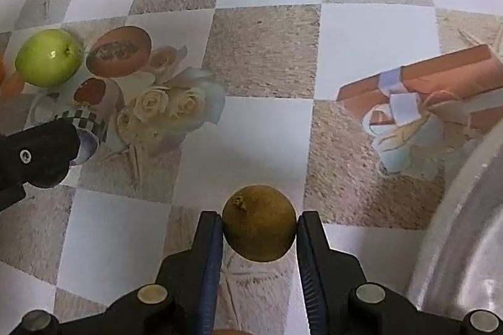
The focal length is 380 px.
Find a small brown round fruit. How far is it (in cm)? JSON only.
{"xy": [258, 222], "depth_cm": 11.6}
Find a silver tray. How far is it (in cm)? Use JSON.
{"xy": [493, 188], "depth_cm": 13.8}
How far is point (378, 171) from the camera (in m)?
0.172
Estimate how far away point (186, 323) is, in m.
0.070
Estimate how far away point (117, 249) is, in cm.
19.0
